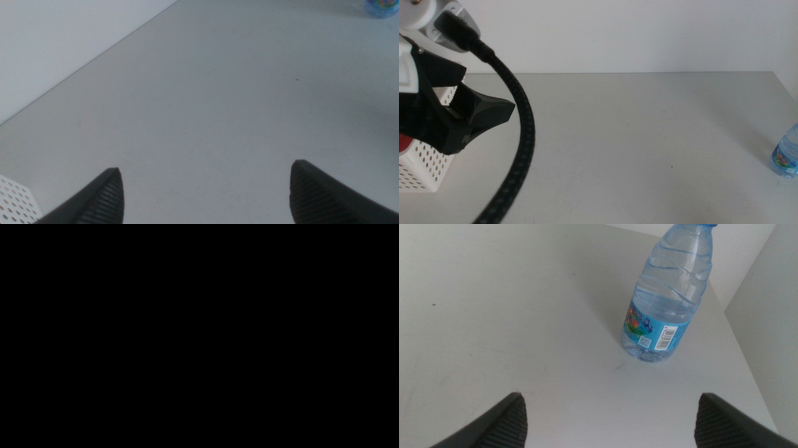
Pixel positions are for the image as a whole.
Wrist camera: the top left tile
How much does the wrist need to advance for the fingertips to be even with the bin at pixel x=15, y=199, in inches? ~10.0 inches
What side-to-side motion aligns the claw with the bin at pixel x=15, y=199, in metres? 0.284 metres to the left
